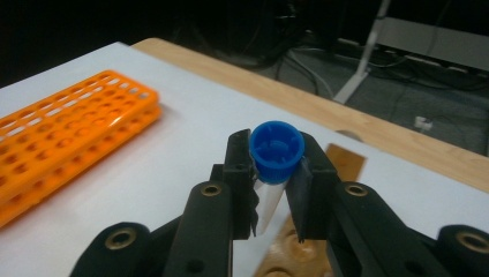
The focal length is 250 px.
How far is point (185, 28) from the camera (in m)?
1.529
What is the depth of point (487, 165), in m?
0.345
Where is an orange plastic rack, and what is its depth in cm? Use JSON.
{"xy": [65, 130], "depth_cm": 30.0}
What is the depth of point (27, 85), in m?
0.452
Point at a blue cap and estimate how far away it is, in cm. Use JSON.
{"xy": [276, 140], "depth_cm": 9.7}
